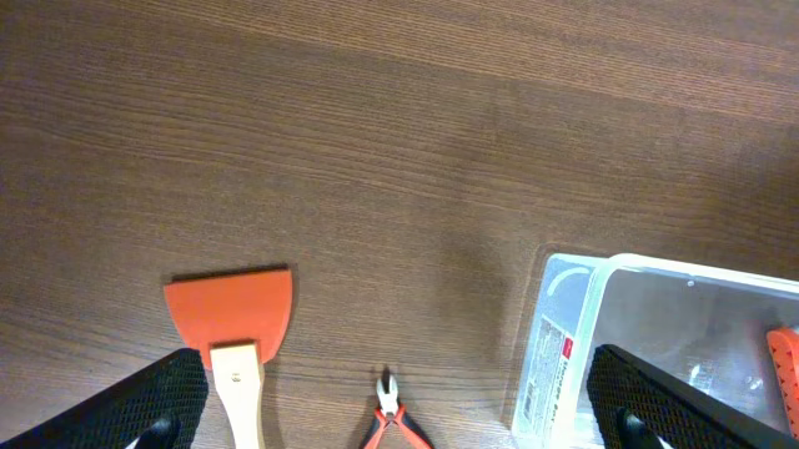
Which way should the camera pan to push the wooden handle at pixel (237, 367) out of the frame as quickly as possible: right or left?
right
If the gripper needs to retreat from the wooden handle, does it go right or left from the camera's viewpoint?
right
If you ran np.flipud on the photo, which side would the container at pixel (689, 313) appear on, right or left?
right
